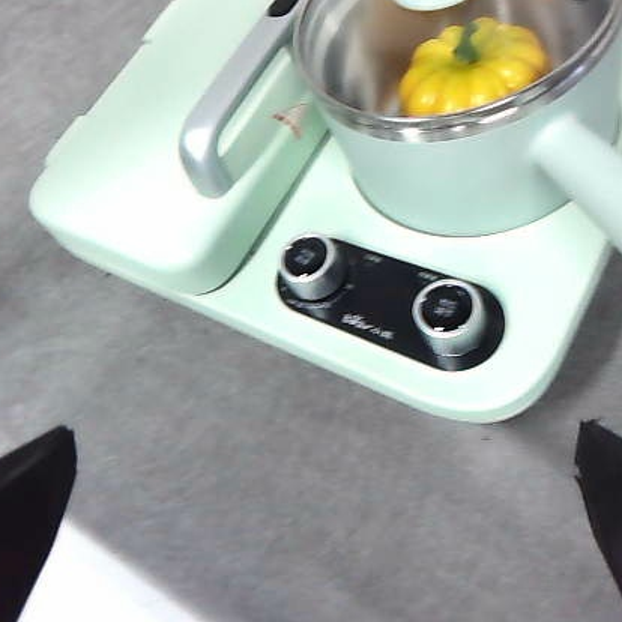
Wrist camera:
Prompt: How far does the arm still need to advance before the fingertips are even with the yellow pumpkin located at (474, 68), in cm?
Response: The yellow pumpkin located at (474, 68) is 26.6 cm ahead.

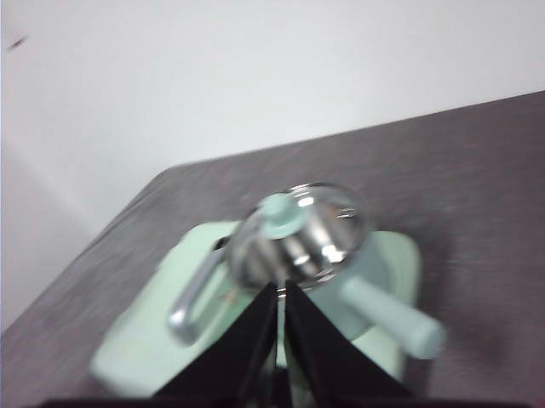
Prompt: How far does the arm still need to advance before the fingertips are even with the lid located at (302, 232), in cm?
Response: The lid located at (302, 232) is 23.6 cm ahead.

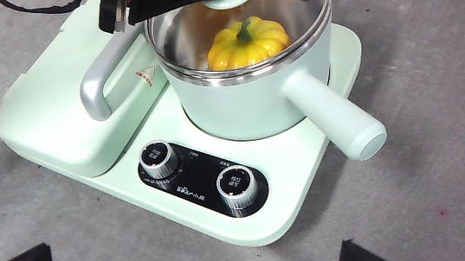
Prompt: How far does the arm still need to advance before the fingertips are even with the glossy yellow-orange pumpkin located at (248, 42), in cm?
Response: The glossy yellow-orange pumpkin located at (248, 42) is 27.1 cm ahead.

